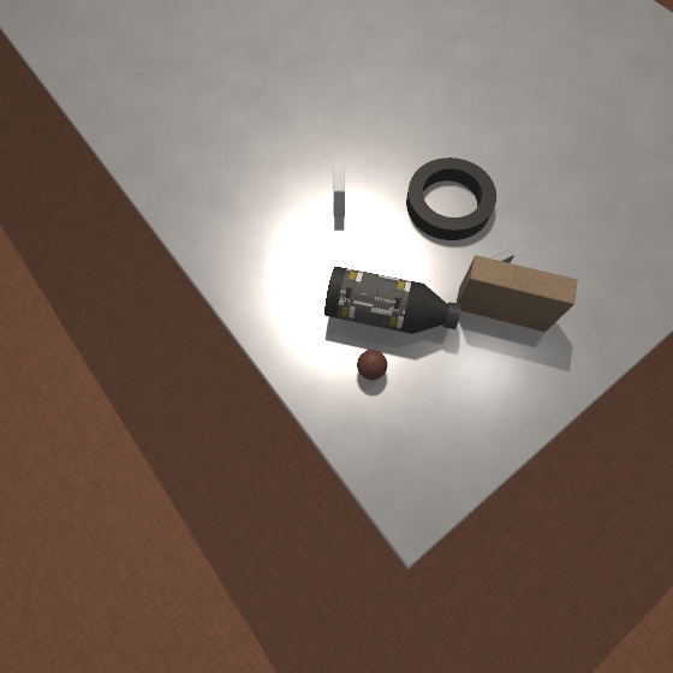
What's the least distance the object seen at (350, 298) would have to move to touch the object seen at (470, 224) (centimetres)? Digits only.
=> 8.9
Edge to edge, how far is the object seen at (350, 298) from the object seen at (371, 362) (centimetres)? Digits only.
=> 2.8
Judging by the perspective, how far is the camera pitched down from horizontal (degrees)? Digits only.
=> 69
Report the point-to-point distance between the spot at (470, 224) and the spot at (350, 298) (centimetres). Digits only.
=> 19.4
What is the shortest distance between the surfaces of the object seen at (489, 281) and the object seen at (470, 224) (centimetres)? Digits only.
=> 6.8
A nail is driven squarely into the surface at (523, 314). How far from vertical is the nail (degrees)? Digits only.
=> 90
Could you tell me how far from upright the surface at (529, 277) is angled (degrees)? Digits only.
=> 90
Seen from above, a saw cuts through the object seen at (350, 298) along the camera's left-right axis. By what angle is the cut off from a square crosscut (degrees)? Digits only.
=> 74
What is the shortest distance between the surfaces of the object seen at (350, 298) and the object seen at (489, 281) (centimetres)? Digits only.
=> 0.8
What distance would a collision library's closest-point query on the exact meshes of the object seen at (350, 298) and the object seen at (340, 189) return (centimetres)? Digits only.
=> 9.5
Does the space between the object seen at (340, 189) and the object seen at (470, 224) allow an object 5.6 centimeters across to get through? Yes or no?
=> yes
